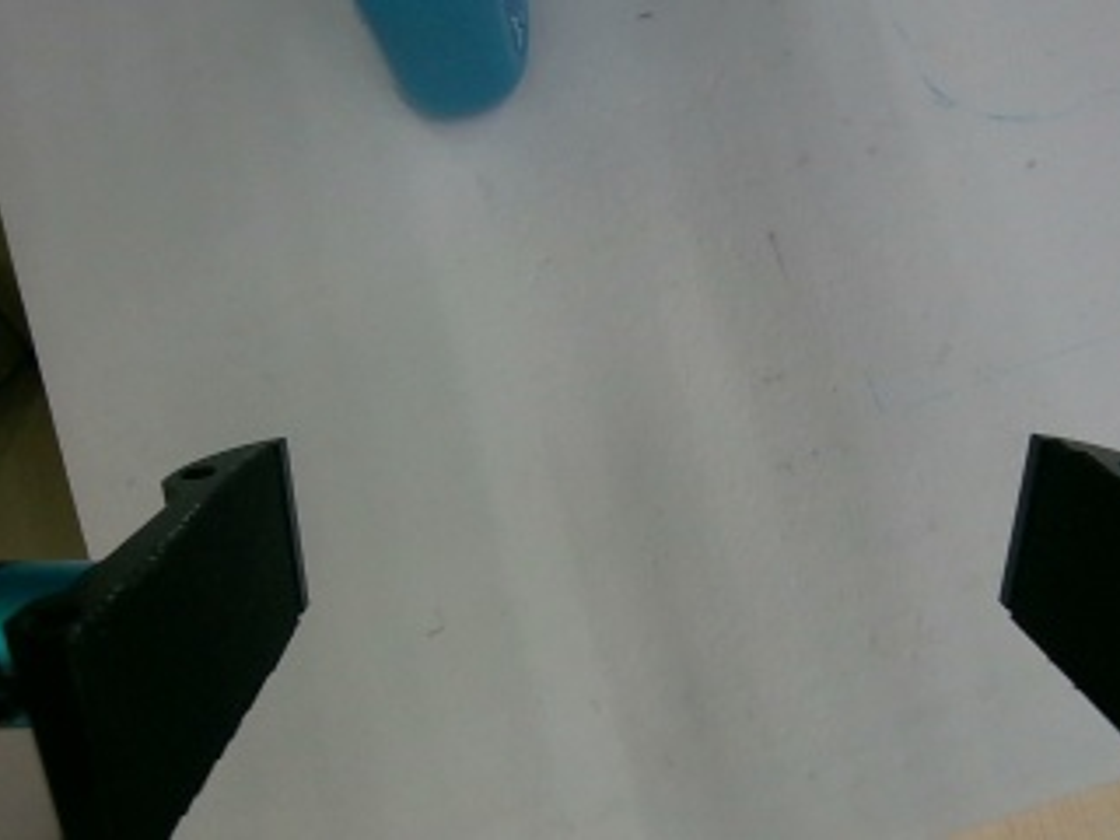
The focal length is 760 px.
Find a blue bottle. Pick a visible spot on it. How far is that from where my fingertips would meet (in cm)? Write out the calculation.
Where the fingertips would meet: pixel (628, 477), depth ≈ 11.2 cm
Blue bottle: pixel (453, 43), depth ≈ 20.2 cm
Forward = object depth - fingertip depth = 20.2 - 11.2 = 9.0 cm
Right of the fingertips ≈ -3.9 cm
Down from the fingertips ≈ -10.9 cm
Distance = √(forward² + right² + down²) = √(9.0² + (-3.9)² + (-10.9)²) = 14.7 cm
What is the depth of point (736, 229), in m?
0.24
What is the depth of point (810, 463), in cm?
23.2
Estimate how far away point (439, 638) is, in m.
0.23
